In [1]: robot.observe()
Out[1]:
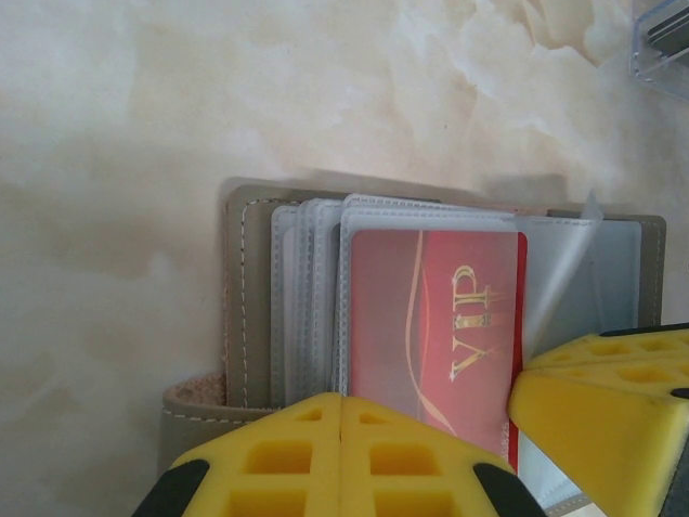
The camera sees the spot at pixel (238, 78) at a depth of 9.6 cm.
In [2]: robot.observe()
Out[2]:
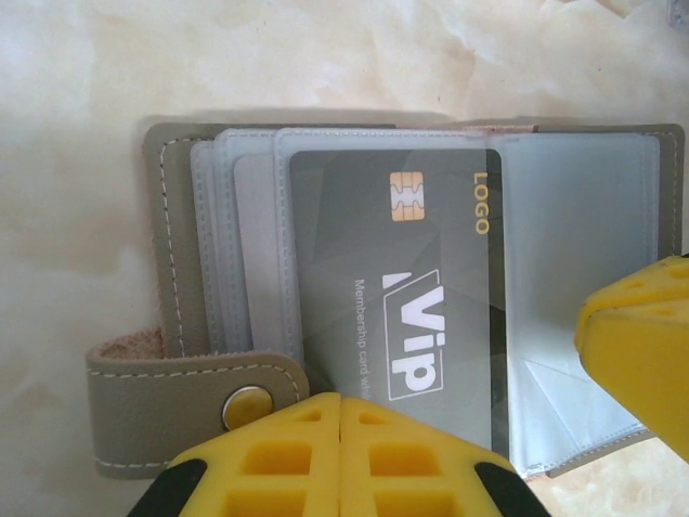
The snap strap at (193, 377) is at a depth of 7.6 cm.
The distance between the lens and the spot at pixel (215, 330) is 9.0 cm.
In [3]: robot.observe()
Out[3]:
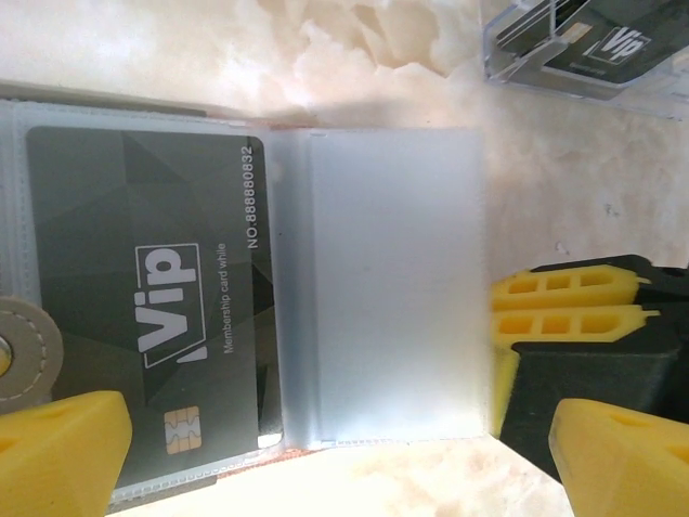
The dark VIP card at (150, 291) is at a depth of 10.4 cm.
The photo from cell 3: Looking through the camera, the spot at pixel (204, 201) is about 11.1 cm away.
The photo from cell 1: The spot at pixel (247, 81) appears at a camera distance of 9.7 cm.
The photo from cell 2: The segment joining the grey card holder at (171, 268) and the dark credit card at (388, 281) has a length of 4.7 cm.
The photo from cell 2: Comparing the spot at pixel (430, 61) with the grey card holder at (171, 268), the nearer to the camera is the grey card holder at (171, 268).
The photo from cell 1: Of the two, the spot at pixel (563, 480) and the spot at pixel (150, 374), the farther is the spot at pixel (563, 480).
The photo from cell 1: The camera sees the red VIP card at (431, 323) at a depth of 10.4 cm.
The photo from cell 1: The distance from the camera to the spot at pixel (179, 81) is 9.0 cm.
